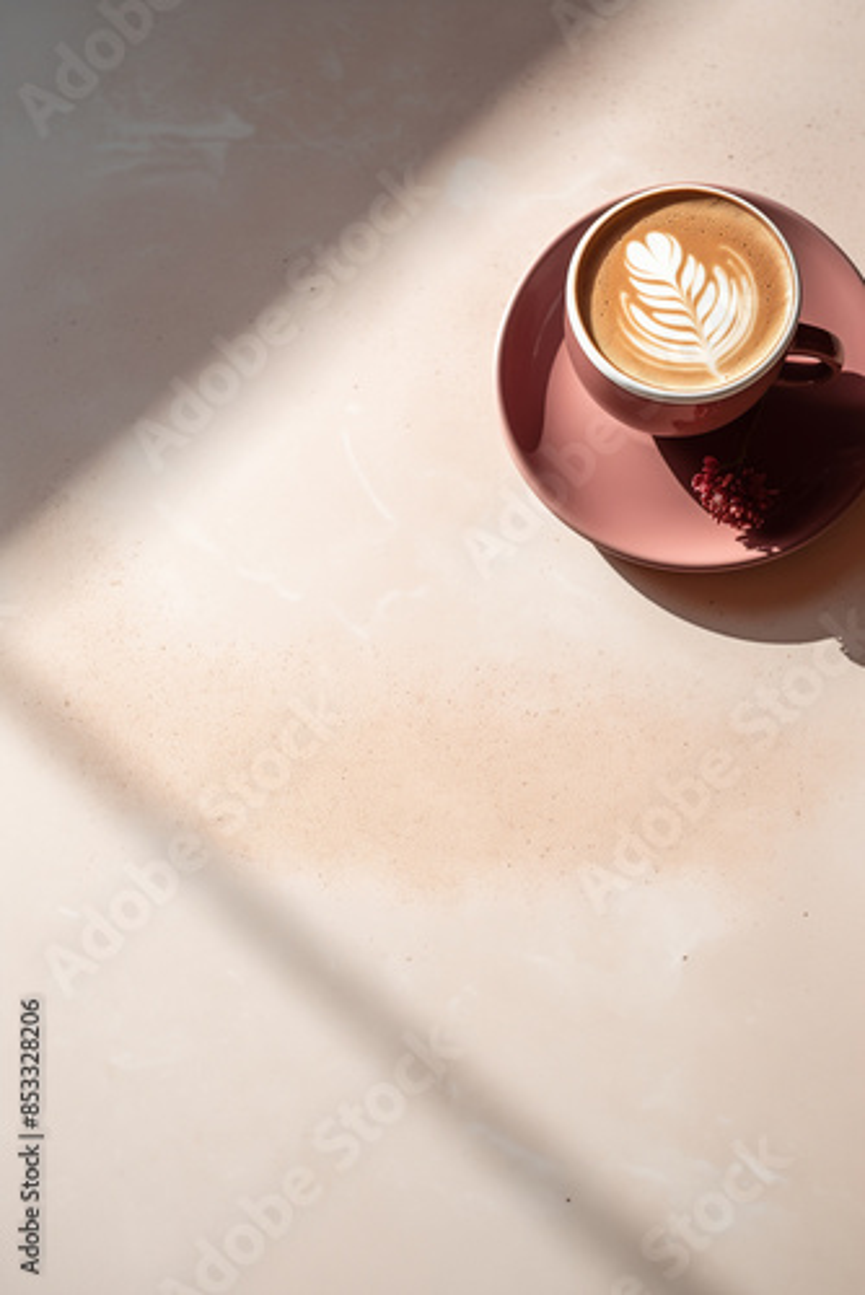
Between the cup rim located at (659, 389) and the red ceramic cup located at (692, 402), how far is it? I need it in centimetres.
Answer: 1.4
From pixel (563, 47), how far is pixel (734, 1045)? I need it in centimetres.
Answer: 45.9
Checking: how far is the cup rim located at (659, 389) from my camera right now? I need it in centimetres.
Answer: 78.0
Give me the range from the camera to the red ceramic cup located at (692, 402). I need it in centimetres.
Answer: 77.9
